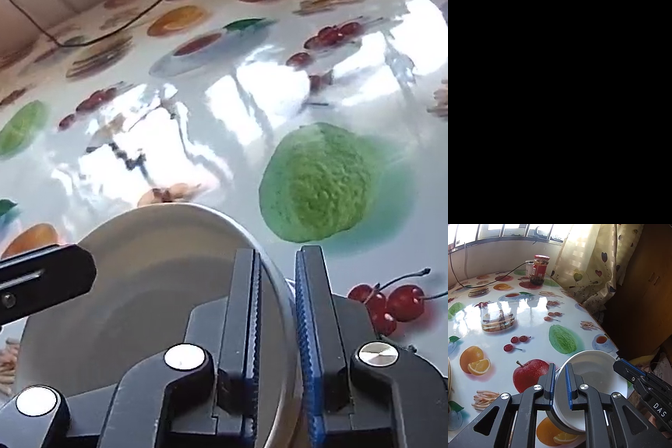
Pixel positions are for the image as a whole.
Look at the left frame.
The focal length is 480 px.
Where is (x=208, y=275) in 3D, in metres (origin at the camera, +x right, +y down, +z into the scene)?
(-0.005, 0.017, 0.158)

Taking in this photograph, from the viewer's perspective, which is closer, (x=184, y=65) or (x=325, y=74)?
(x=325, y=74)

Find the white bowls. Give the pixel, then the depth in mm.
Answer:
(146, 285), 170 mm

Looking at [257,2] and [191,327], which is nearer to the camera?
[191,327]

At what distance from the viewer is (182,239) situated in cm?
16.4

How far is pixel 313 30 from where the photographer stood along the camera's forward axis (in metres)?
0.376

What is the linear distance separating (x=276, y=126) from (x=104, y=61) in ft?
0.965

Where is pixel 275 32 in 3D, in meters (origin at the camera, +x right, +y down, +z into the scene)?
(0.045, -0.170, 0.400)

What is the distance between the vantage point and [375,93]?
29.5 cm

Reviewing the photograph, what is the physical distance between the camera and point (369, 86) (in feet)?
0.993

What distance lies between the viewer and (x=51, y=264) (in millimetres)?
160

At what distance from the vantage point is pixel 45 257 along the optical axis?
161mm

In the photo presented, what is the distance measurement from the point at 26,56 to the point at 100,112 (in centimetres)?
35.6

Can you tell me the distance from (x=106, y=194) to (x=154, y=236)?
20.0 centimetres

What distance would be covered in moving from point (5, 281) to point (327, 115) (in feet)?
0.750

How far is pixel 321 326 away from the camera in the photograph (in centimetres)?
9.1

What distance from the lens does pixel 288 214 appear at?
0.879 feet

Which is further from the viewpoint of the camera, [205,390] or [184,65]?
[184,65]
